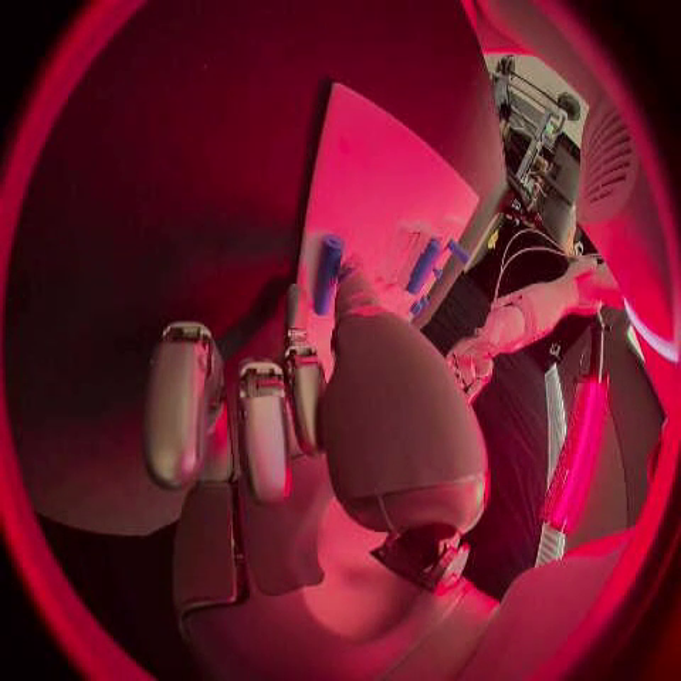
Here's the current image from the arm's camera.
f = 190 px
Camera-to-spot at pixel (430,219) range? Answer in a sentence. The spot at pixel (430,219) lies at roughly 7.6 inches from the camera.
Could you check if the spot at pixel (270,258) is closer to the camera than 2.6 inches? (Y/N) N.
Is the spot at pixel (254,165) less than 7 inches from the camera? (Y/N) Y.
